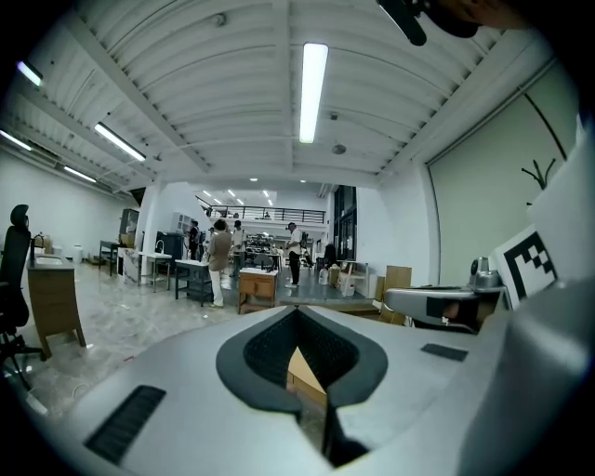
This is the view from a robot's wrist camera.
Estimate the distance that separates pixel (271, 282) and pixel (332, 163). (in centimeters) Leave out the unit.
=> 250.8
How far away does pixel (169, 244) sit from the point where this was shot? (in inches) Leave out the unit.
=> 111.7
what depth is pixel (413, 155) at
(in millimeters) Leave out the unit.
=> 1660
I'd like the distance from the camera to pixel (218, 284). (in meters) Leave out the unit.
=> 2.231
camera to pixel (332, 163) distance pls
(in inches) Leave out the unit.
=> 101.2
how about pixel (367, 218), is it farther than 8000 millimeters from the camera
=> No
